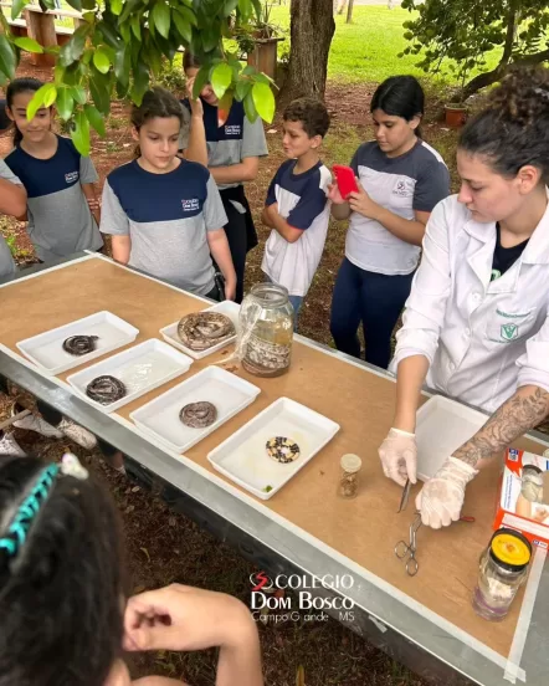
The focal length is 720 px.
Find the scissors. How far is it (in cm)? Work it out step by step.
Pixel: (410, 548)
Edge pixels: (408, 574), (416, 512)
Size in pixels = √((416 − 408)² + (574 − 512)²) = 63 px
Actual size ≈ 11.5 cm
Depth = focal length × actual size ÷ size in pixels = 720 × 11.5 ÷ 63 = 131.4 cm
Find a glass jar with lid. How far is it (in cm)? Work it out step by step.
Pixel: (501, 573)
Edge pixels: (487, 618), (516, 531)
Size in pixels = √((516 − 487)² + (618 − 531)²) = 92 px
Actual size ≈ 15.4 cm
Depth = focal length × actual size ÷ size in pixels = 720 × 15.4 ÷ 92 = 120.5 cm
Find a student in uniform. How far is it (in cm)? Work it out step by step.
Pixel: (384, 220)
Edge pixels: (359, 357), (411, 76)
Size in pixels = √((411 − 359)² + (357 − 76)²) = 286 px
Actual size ≈ 90.2 cm
Depth = focal length × actual size ÷ size in pixels = 720 × 90.2 ÷ 286 = 227.1 cm
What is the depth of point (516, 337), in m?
1.650
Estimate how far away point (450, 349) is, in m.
1.741
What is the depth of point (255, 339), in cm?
171.9
